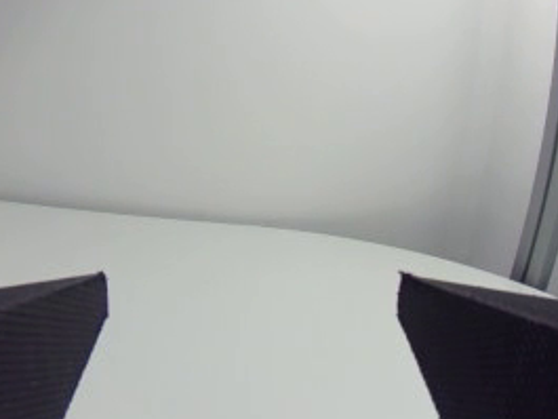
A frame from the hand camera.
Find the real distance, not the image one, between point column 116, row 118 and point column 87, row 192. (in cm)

about 13.7 cm

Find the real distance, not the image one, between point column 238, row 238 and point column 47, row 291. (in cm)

about 65.0 cm

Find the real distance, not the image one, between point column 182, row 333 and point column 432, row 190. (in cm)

about 59.1 cm

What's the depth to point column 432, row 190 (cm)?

about 87.1 cm

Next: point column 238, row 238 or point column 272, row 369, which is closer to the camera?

point column 272, row 369

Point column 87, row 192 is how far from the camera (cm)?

about 76.4 cm

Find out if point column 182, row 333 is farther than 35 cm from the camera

yes

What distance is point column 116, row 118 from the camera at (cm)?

about 73.4 cm

